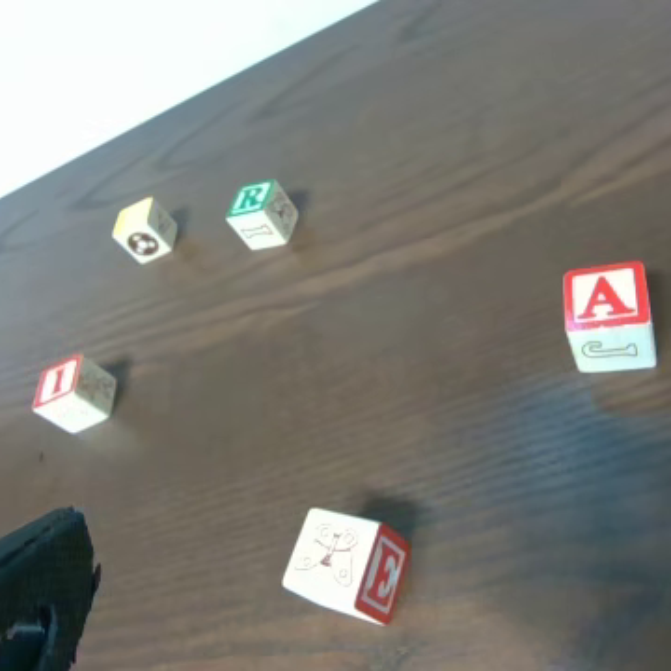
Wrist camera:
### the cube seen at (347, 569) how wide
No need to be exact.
Approximately 39 mm.

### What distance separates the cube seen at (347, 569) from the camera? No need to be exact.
Roughly 206 mm from the viewpoint.

